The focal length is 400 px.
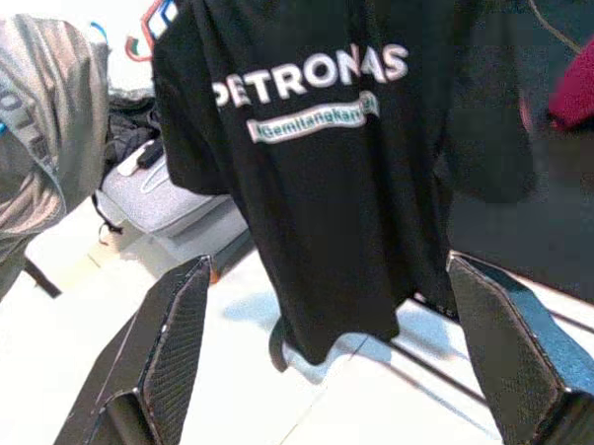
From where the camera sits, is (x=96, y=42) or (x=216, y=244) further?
(x=216, y=244)

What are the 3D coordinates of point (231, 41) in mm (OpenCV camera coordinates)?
(-78, -213, 470)

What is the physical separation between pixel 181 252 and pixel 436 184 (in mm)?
683

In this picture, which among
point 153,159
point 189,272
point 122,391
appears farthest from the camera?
point 153,159

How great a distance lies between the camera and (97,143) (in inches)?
20.01

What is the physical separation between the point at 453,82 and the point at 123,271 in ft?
3.810

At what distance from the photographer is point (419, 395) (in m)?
0.812

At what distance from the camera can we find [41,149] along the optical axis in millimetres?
442

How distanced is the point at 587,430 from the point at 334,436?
2.731 ft

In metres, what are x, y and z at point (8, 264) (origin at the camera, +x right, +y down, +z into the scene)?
(-0.335, 0.049, 0.465)

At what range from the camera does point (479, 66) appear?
0.431 m

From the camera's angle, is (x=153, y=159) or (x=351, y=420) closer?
(x=351, y=420)

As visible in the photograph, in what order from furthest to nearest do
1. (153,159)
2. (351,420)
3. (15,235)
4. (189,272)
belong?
(153,159) > (351,420) > (15,235) > (189,272)

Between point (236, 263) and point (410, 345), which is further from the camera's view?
point (236, 263)

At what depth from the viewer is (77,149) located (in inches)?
19.12

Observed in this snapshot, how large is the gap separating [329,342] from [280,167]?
42.1cm

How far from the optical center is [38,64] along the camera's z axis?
0.433 meters

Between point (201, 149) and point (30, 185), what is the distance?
236 millimetres

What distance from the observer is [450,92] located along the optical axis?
45.9 cm

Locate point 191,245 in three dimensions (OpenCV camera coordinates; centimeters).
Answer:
(-27.0, 5.8, 103.4)

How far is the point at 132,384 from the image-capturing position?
0.229ft

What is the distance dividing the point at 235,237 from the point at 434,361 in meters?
0.605

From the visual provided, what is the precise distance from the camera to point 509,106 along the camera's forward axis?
0.441m
